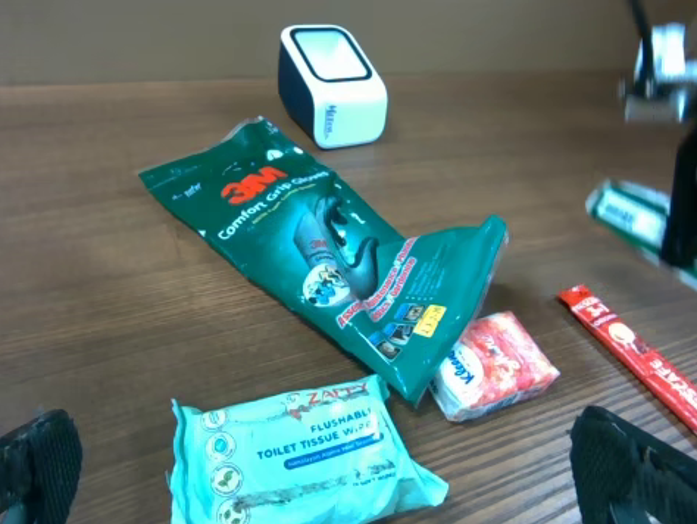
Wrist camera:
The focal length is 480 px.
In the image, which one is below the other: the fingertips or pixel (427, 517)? In the image, pixel (427, 517) is below the fingertips.
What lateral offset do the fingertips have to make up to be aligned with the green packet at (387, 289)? In the left-right direction, the green packet at (387, 289) is displaced from the claw by 0.041 m right.
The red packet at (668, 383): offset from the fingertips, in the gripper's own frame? In the end effector's own frame, reaching the red packet at (668, 383) takes a move of 0.227 m right, 0.136 m down and 0.177 m forward.
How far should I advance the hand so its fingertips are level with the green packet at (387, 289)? The axial distance from the jaws to the green packet at (387, 289) is 0.213 m.
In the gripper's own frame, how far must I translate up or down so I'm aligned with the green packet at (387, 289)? For the arm to point straight at the green packet at (387, 289), its up/down shift in the gripper's frame is 0.084 m down.
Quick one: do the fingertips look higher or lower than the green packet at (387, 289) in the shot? The fingertips are lower in the shot.
